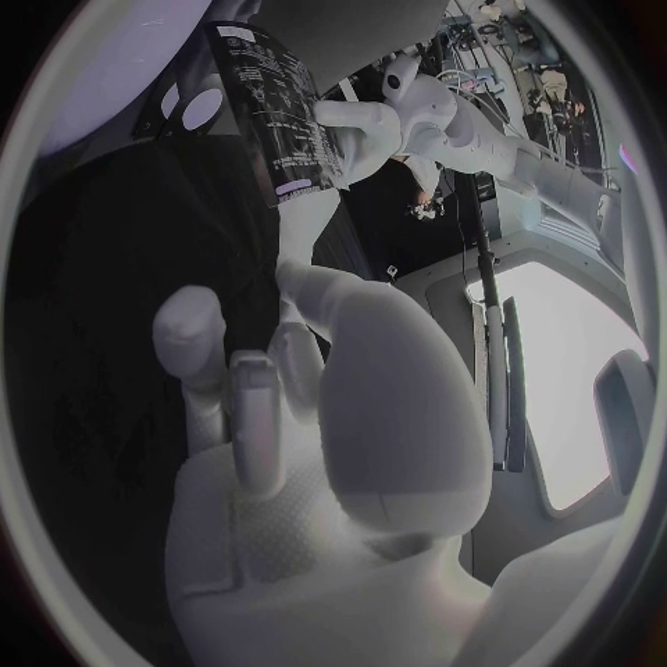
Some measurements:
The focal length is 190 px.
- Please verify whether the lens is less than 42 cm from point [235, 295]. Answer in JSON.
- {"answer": false}
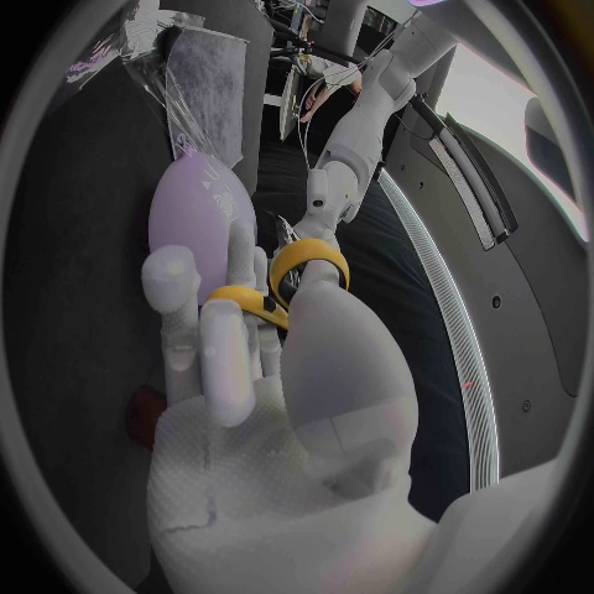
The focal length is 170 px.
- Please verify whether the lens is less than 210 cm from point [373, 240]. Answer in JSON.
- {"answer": true}
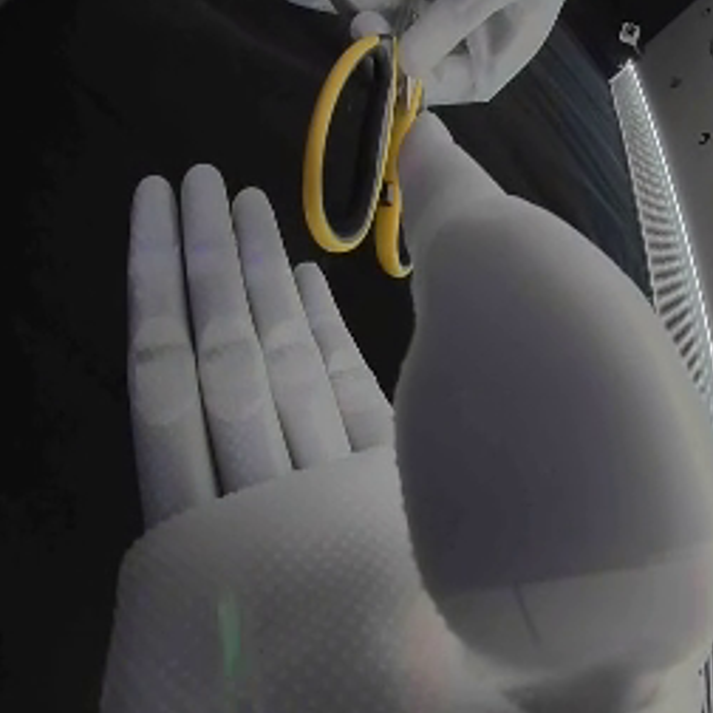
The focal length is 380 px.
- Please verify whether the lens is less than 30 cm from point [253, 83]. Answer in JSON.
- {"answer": false}
